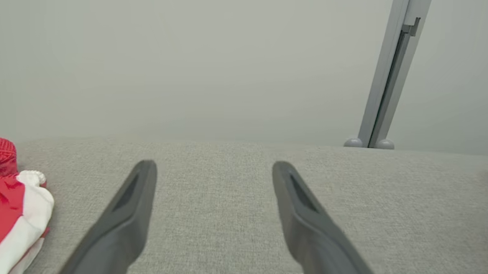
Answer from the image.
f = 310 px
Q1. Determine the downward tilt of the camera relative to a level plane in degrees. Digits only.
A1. 26

